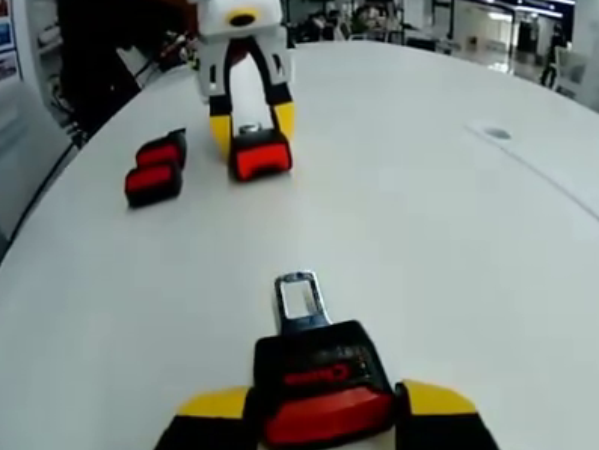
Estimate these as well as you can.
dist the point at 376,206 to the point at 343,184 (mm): 39
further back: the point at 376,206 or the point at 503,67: point at 503,67
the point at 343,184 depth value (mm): 255
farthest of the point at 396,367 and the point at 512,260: point at 512,260
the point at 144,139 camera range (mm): 425
